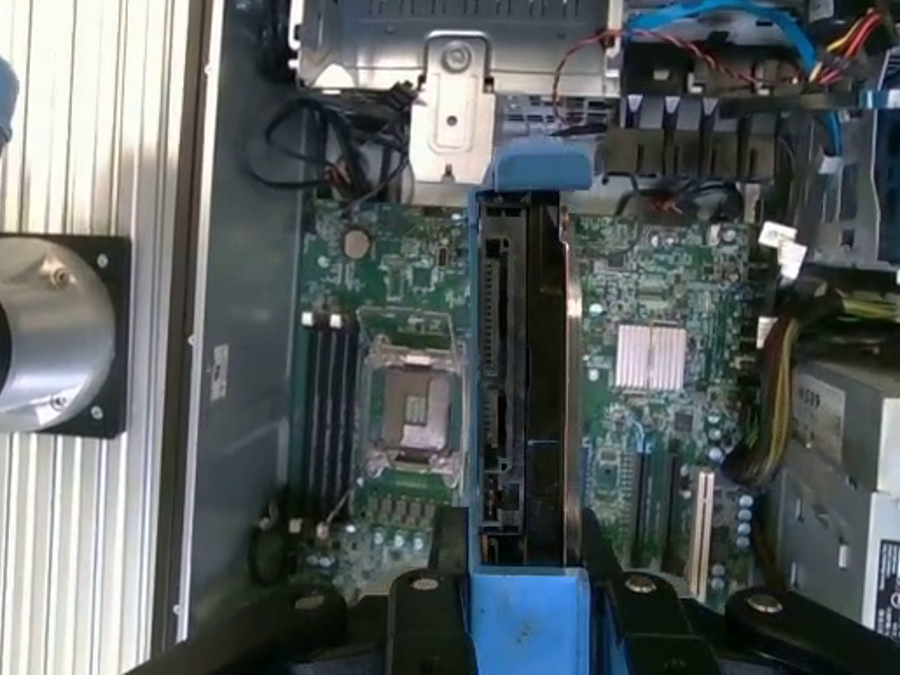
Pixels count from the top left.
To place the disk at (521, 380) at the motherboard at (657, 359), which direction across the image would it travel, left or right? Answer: right
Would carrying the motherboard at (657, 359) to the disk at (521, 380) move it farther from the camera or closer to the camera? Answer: closer
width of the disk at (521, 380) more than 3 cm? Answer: no
